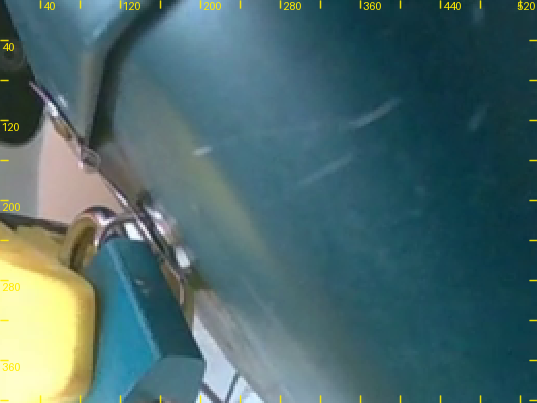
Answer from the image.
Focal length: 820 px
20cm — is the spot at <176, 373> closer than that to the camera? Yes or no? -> yes
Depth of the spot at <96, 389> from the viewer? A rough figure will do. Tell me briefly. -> Roughly 11cm.
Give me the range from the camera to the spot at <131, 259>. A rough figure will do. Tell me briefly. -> Somewhere near 11cm.
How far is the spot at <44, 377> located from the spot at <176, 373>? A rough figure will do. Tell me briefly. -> Around 2cm, point to point.
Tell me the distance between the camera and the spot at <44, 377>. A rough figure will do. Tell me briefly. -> Approximately 11cm.
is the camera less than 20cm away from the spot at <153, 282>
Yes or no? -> yes
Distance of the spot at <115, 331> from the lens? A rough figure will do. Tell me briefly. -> The camera is 11cm from the spot at <115, 331>.
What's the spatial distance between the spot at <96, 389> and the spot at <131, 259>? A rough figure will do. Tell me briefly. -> I get 2cm.
